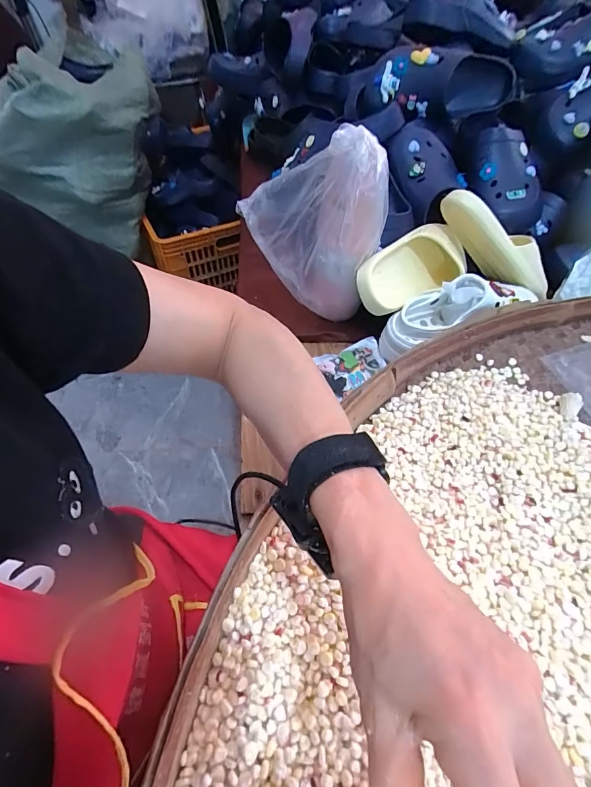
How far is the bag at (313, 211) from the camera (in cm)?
52.4
